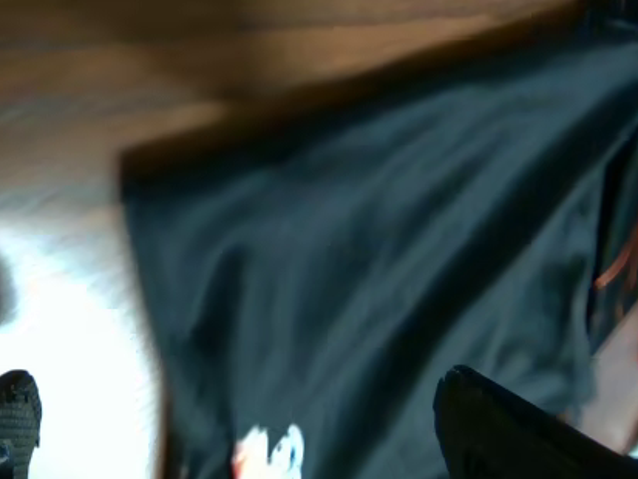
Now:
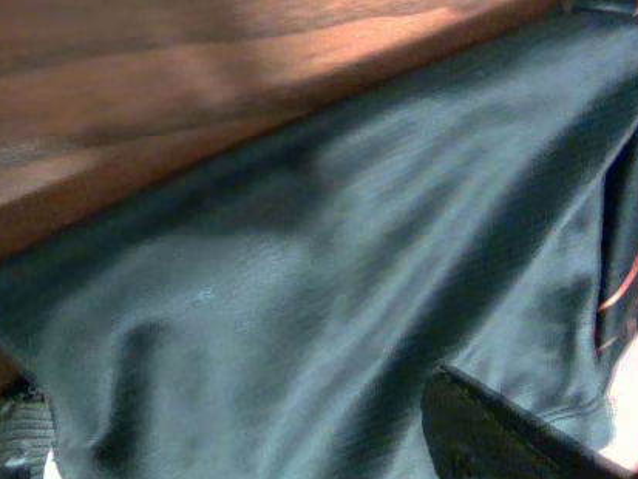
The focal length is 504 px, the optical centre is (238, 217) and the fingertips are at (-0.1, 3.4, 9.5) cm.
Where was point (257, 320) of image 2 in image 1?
[321, 256]
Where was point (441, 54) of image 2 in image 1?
[482, 51]
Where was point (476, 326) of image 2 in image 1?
[489, 287]
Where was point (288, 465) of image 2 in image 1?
[332, 380]
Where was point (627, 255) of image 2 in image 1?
[620, 242]
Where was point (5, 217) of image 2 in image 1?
[159, 144]
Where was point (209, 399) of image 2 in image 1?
[279, 315]
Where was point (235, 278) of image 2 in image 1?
[309, 218]
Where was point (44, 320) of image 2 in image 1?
[172, 227]
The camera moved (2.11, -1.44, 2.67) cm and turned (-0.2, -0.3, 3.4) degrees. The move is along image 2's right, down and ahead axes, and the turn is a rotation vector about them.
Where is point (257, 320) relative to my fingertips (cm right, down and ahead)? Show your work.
In image 1: (321, 256)
Lens distortion: small
Corrected for the turn = (321, 256) rotated by (0.2, 0.3, -3.4) degrees = (326, 249)
Disparity in y = 249 - 320 = -71 px
Pixels from centre = 249 - 217 = 32 px
Depth = (focal length * move down - pixels from centre * move ahead) / disparity = (504 * (-1.44) - 32 * 2.67) / (-71) = (-725.76 - 85.44) / (-71) = -811.2 / (-71) = 11.4 cm
Right of the camera = (x - centre x) * depth / focal length = (257 - 238) * 11.4 / 504 = 0.4 cm
Down from the camera = (y - centre y) * depth / focal length = (320 - 217) * 11.4 / 504 = 2.3 cm
Offset = (right, down, depth) - fingertips = (0.4, 2.3, 11.4) - (-0.1, 3.4, 9.5) = (0.5, -1.1, 1.9) cm
Between the fingers? no
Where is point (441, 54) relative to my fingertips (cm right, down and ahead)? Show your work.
In image 1: (482, 51)
Lens distortion: small
Corrected for the turn = (482, 51) rotated by (0.2, 0.3, -3.4) degrees = (475, 34)
Disparity in x = 475 - 441 = 34 px
Pixels from centre = 475 - 238 = 237 px
Depth = (focal length * move right - pixels from centre * move ahead) / disparity = (504 * 2.11 - 237 * 2.67) / 34 = (1063.44 - 632.79) / 34 = 430.65 / 34 = 12.7 cm
Right of the camera = (x - centre x) * depth / focal length = (441 - 238) * 12.7 / 504 = 5.1 cm
Down from the camera = (y - centre y) * depth / focal length = (54 - 217) * 12.7 / 504 = -4.1 cm
Offset = (right, down, depth) - fingertips = (5.1, -4.1, 12.7) - (-0.1, 3.4, 9.5) = (5.2, -7.5, 3.2) cm
Between the fingers? no
